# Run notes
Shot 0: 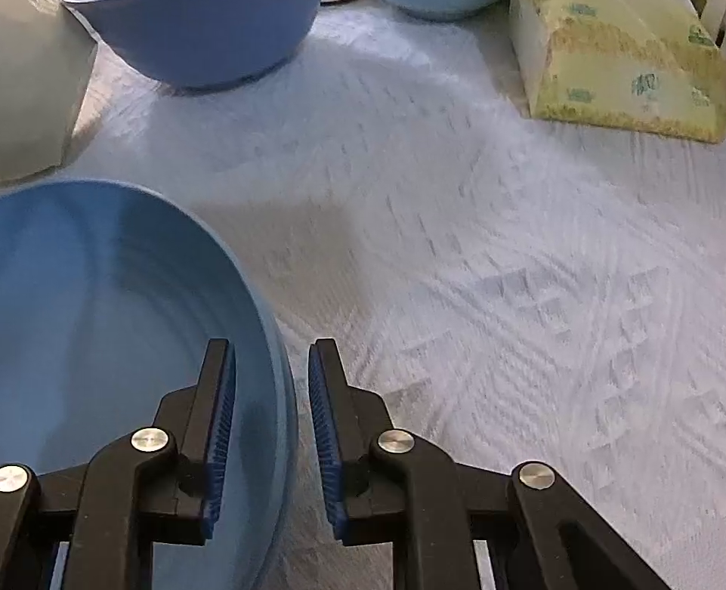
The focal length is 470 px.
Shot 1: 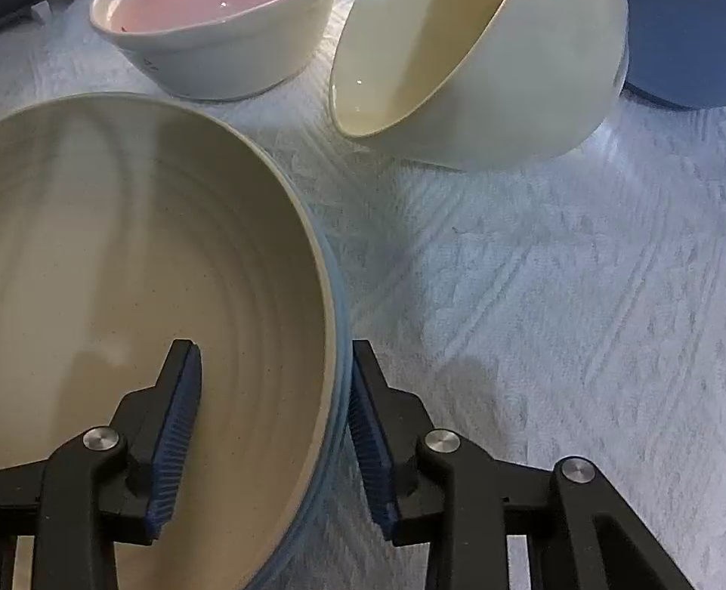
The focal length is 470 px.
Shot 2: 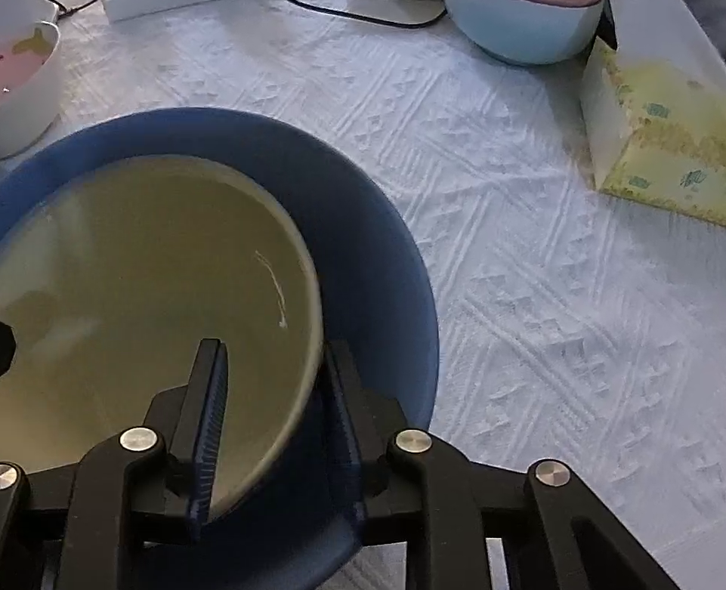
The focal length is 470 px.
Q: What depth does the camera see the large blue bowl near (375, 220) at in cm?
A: I'd estimate 13.5 cm.
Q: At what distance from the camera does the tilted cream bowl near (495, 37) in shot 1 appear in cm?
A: The camera is 8.6 cm from the tilted cream bowl near (495, 37) in shot 1.
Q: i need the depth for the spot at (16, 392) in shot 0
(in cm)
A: Close to 13.7 cm.
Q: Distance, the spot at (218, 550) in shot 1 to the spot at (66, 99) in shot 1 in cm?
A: Around 15.7 cm.
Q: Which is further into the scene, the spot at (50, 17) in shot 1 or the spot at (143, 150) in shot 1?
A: That would be the spot at (50, 17) in shot 1.
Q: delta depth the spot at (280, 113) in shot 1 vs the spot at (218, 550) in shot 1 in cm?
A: Around 9.1 cm, I think.
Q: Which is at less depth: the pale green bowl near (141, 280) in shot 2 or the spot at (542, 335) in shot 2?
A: Closer: the pale green bowl near (141, 280) in shot 2
